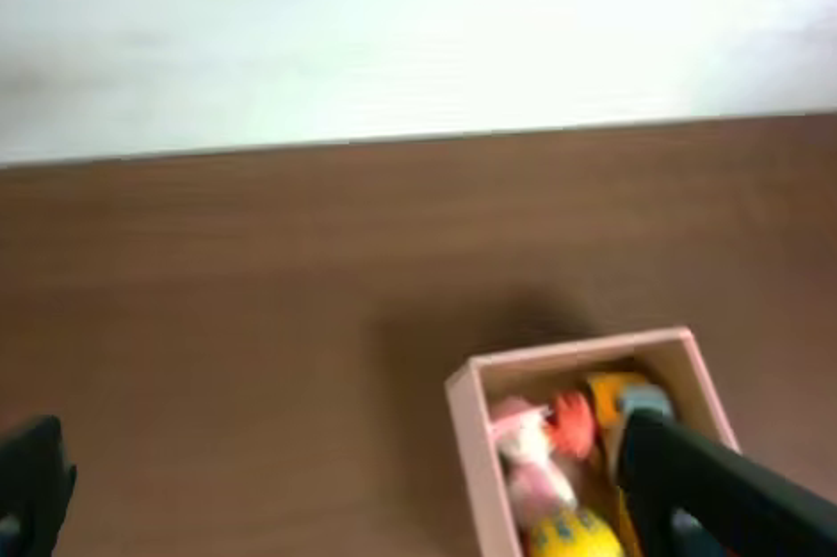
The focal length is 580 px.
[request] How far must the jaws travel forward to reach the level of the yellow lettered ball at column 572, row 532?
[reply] About 208 millimeters.
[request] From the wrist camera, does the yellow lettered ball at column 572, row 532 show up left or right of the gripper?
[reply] Right.
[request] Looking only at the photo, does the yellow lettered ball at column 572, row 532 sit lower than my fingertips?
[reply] Yes.
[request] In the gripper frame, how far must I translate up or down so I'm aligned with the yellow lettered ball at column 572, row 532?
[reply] Down: 302 millimeters.
